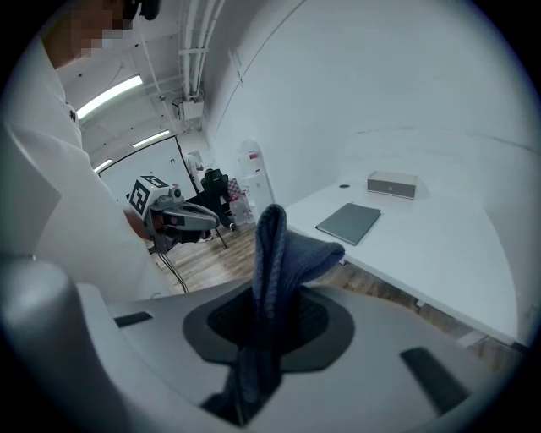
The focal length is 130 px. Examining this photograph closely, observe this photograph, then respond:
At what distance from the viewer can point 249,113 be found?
53.83 inches

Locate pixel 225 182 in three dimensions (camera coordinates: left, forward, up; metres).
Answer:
(0.808, 2.172, 0.545)

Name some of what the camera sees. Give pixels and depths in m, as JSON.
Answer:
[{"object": "cloth", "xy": [278, 253], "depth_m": 0.094}]

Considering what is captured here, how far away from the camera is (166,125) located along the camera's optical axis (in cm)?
262.9

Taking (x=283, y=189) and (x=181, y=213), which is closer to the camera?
(x=181, y=213)

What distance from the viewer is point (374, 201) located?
46.2 cm

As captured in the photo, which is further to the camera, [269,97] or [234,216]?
[234,216]

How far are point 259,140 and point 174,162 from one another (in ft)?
3.650

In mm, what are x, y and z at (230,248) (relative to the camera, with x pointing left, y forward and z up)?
(553, 1676, -486)

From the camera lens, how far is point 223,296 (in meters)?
0.069

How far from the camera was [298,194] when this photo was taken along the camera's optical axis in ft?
4.279

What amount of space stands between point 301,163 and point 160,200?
3.590 ft

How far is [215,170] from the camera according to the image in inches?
80.50

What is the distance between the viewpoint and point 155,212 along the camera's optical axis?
7.89 inches

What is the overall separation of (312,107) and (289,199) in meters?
0.946

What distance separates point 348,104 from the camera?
0.541 metres

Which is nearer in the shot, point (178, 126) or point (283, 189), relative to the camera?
point (283, 189)

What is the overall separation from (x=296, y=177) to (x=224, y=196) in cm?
148.1
